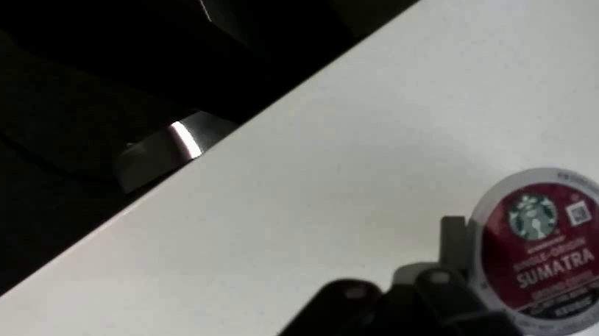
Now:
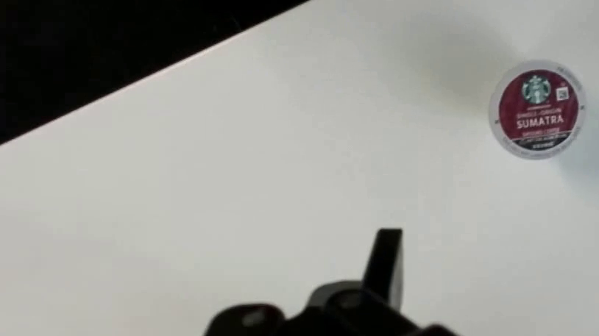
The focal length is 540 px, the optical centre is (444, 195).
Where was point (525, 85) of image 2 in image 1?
[514, 215]
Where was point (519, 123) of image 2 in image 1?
[522, 279]
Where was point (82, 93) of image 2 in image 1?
hidden
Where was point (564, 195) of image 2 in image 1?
out of view
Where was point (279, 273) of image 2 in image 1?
out of view
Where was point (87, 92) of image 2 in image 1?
hidden
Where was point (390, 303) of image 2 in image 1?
on the gripper
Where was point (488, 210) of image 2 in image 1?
out of view
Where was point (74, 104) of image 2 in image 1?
hidden
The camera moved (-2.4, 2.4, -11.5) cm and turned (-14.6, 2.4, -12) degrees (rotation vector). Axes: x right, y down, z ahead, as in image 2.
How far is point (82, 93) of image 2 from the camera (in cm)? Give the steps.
Match in image 1: hidden, so can't triangulate
Estimated depth ≈ 116.2 cm
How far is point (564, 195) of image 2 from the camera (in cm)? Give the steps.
Match in image 1: out of view, so can't triangulate
Estimated depth ≈ 33.8 cm
